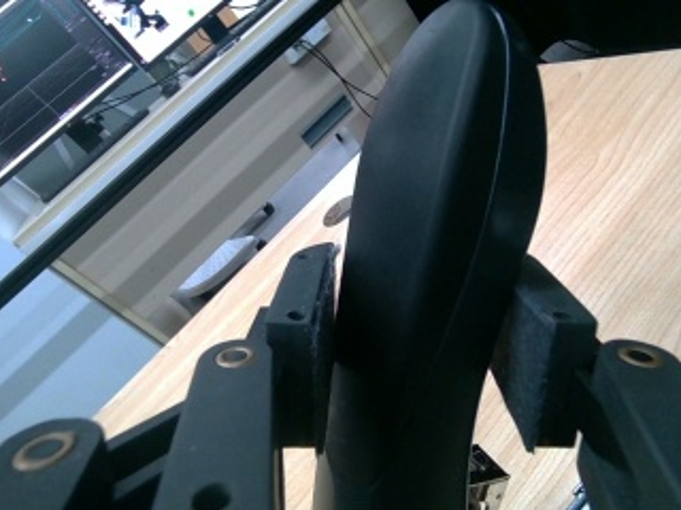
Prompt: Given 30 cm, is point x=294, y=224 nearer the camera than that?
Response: No

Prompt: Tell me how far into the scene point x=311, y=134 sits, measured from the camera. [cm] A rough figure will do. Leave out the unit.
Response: 159

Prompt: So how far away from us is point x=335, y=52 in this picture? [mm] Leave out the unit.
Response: 1509

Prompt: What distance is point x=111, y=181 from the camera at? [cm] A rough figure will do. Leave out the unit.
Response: 109

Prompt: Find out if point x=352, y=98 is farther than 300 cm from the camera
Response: No

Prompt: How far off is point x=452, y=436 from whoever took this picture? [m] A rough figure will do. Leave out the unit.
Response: 0.08

